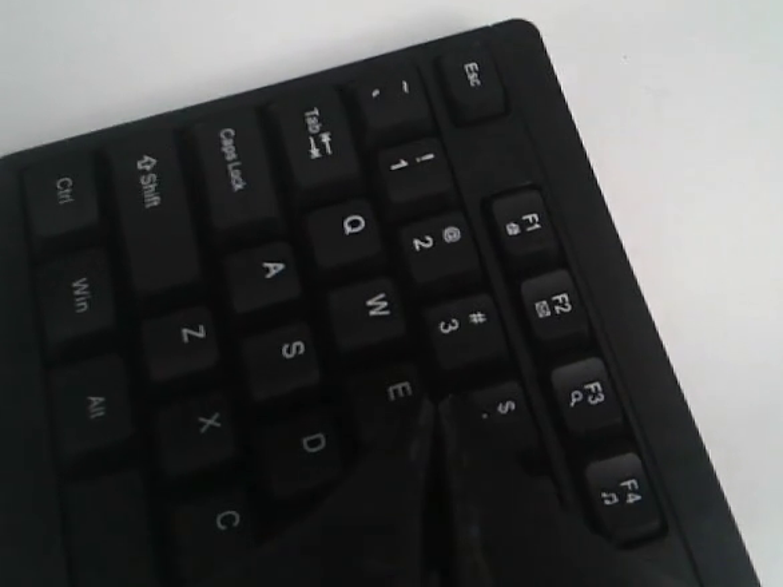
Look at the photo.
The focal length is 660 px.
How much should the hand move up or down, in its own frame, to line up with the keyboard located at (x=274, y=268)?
2.9 cm up

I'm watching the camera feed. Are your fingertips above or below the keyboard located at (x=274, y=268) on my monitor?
below

